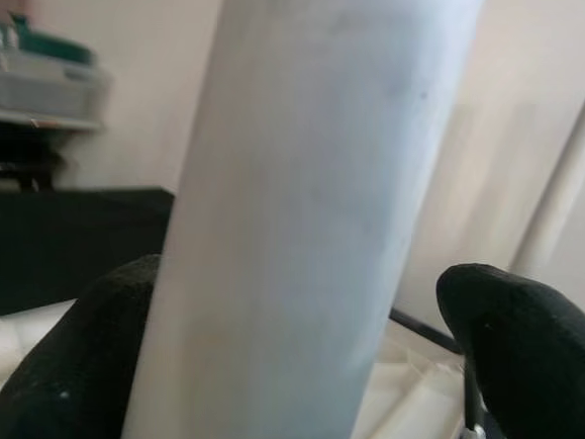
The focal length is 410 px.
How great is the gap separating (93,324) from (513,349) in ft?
0.23

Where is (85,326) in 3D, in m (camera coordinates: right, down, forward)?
(-0.033, 0.017, 0.065)

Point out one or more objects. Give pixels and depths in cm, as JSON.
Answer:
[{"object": "cluttered shelf", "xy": [19, 65], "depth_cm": 84.4}]

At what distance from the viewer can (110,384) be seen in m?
0.06

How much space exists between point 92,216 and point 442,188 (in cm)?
63.0

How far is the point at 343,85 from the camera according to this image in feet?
0.17

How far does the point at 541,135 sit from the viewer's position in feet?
1.96

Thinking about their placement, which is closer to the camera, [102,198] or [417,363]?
[417,363]

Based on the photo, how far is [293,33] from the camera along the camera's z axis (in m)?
0.05

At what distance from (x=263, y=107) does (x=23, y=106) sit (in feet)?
3.43

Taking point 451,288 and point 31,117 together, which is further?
point 31,117

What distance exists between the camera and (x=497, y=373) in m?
0.08

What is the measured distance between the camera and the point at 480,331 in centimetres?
8.2

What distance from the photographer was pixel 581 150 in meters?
0.43

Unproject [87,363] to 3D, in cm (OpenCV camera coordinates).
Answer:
(-3.1, 2.2, 6.1)

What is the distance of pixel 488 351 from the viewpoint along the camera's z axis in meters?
0.08

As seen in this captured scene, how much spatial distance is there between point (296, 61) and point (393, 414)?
441 mm

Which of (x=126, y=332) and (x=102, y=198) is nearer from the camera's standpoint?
(x=126, y=332)
